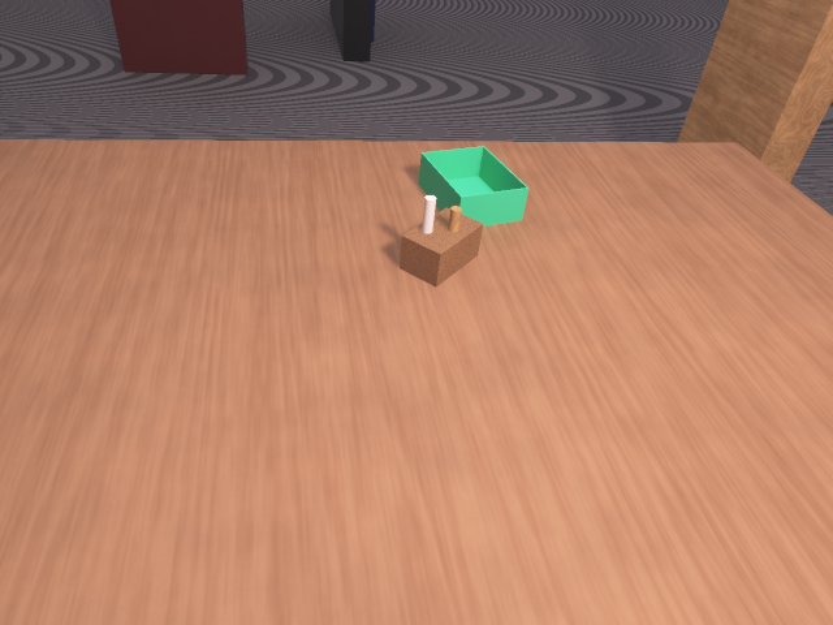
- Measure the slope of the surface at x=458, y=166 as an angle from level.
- about 90 deg
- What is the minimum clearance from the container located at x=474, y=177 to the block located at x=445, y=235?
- about 0.9 inches
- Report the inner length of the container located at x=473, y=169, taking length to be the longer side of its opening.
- about 3.9 inches
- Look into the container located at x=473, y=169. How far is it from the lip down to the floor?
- about 1.5 inches
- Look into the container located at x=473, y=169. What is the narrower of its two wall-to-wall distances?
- about 3.0 inches
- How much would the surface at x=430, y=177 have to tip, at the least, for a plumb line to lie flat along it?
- about 0 deg
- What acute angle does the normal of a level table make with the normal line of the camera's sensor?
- about 51 deg
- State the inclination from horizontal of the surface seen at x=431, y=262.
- about 90 deg
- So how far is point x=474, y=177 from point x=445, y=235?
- about 7.6 inches
